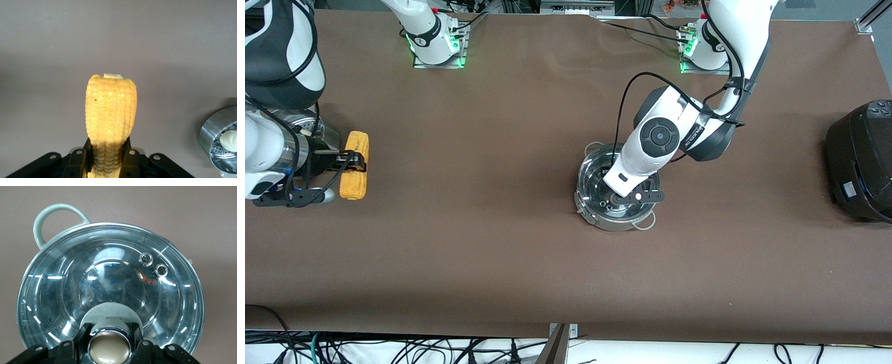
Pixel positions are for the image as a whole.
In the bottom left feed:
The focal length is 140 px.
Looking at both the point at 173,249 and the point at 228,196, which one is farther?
the point at 228,196

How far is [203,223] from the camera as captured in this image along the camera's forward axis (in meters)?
0.300

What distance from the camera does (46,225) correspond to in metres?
0.288

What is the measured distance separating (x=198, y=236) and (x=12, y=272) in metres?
0.406

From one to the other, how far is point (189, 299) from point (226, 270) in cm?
20.0

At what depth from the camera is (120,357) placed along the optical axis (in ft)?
0.429

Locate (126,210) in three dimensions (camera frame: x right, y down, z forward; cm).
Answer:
(1.4, -13.4, 28.8)

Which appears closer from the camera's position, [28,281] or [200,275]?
[28,281]

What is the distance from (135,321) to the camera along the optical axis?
6.22 inches

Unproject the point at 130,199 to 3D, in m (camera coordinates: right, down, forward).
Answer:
(0.022, -0.153, 0.284)

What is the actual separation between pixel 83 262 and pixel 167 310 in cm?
15.3

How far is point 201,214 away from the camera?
29.6 centimetres

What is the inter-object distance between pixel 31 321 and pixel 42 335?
28mm

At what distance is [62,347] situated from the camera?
4.35 inches

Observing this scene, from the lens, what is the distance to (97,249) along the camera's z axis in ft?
0.722

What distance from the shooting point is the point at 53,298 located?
0.220 m

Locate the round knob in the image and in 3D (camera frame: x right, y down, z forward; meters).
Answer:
(109, 345), at (-0.009, 0.063, 0.131)

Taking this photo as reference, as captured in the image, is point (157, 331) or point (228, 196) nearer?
point (157, 331)

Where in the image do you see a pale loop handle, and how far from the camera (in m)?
[55, 219], 0.286 m
